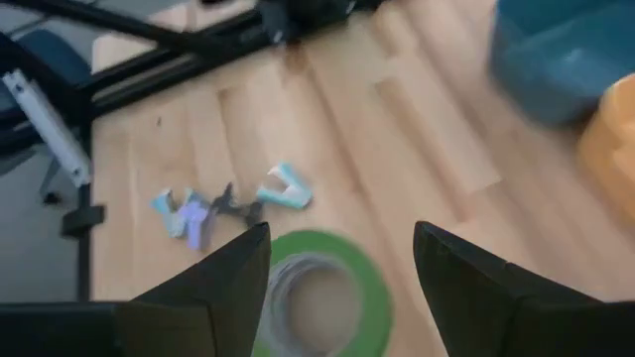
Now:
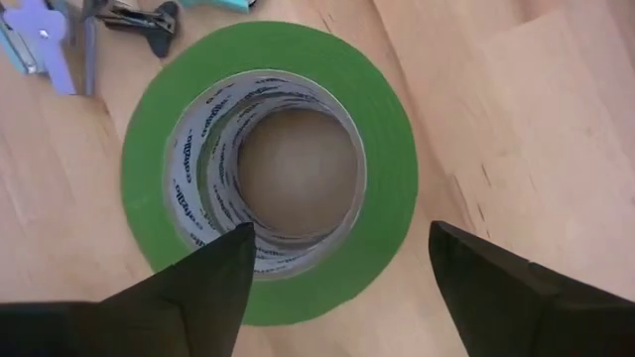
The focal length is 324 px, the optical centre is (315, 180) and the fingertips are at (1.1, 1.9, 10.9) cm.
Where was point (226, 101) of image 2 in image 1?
[290, 266]
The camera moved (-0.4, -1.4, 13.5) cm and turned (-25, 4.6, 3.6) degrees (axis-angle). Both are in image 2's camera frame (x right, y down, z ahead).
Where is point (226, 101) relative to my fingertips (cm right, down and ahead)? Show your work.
Match in image 1: (290, 266)
Lens distortion: small
Corrected for the turn = (290, 266) rotated by (25, -4.6, -3.6) degrees = (265, 124)
Parallax in x = 265 - 226 = 39 px
Pixels from centre = 265 - 315 = -50 px
Depth = (focal length * move right - pixels from centre * move ahead) / parallax = (324 * (-0.4) - (-50) * 13.5) / 39 = (-129.6 - (-675)) / 39 = 545.4 / 39 = 14.0 cm
Right of the camera = (x - centre x) * depth / focal length = (226 - 315) * 14.0 / 324 = -3.8 cm
Down from the camera = (y - centre y) * depth / focal length = (101 - 180) * 14.0 / 324 = -3.4 cm
Offset = (right, down, depth) - fingertips = (-3.8, -3.4, 14.0) - (1.1, 1.9, 10.9) = (-4.9, -5.3, 3.1) cm
Between the fingers? no
